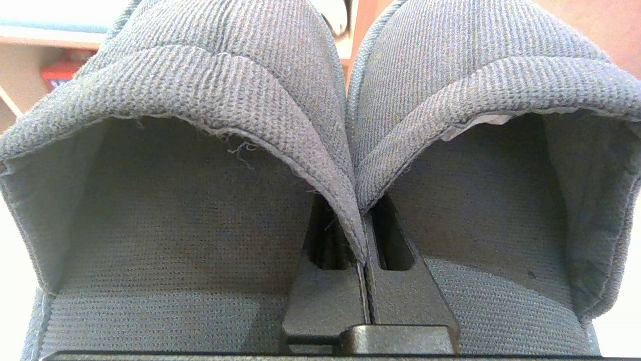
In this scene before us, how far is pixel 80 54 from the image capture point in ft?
2.754

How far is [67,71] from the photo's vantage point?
82.4 cm
